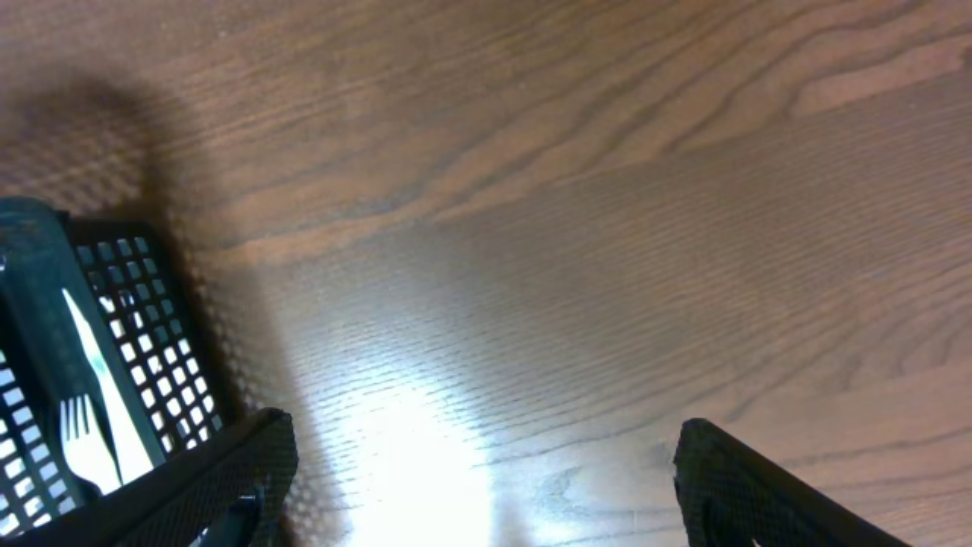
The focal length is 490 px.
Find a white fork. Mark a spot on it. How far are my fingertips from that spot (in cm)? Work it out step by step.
Where the fingertips would meet: at (480, 452), depth ≈ 9.5 cm
White fork: at (88, 458), depth ≈ 30.1 cm
Ahead = object depth - fingertip depth = 30.1 - 9.5 = 20.6 cm
Right of the fingertips ≈ -24.2 cm
Down from the fingertips ≈ 8.0 cm
Total distance = sqrt(ahead^2 + right^2 + down^2) = sqrt(20.6^2 + (-24.2)^2 + 8.0^2) = 32.8 cm
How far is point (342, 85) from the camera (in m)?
0.281
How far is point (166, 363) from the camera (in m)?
0.258
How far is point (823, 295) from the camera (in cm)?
30.8
